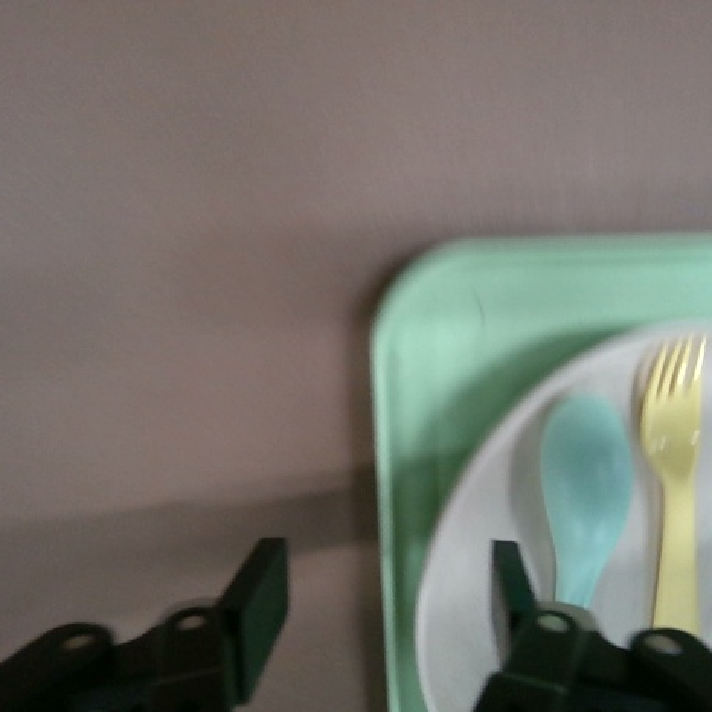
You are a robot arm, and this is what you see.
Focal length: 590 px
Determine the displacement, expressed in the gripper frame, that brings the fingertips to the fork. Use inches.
right: 4.0 in; up: 1.9 in; forward: 2.4 in
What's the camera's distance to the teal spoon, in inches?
8.4 in
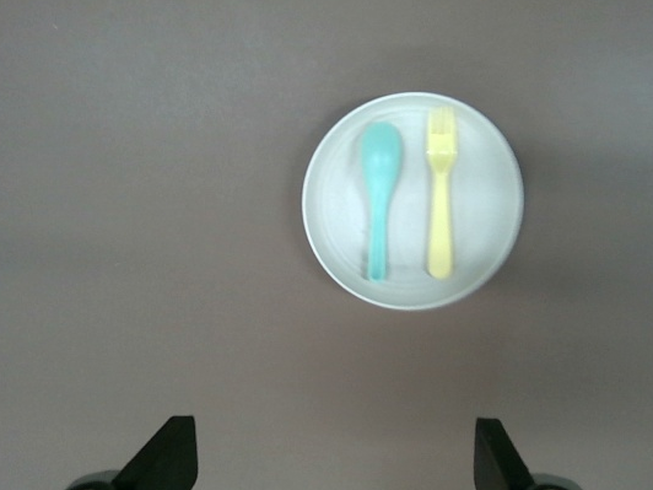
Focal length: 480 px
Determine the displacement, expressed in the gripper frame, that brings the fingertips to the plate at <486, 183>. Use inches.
right: 4.8 in; up: 4.6 in; forward: 11.2 in
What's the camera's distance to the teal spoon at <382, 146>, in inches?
16.6 in
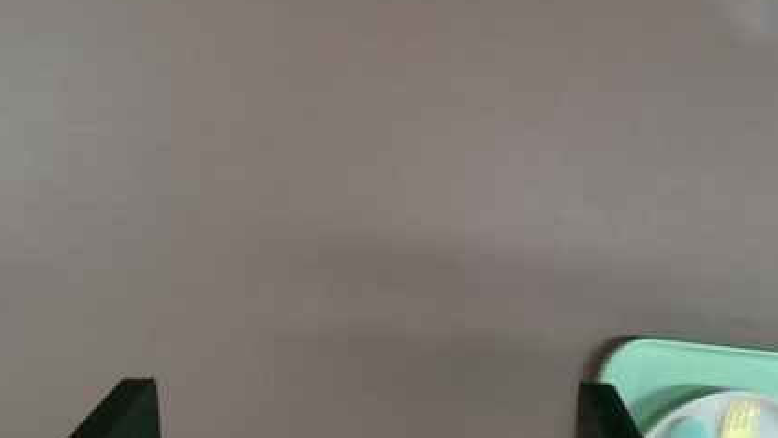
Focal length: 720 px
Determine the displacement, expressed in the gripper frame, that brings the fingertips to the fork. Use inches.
right: 9.7 in; down: 6.4 in; forward: 13.2 in
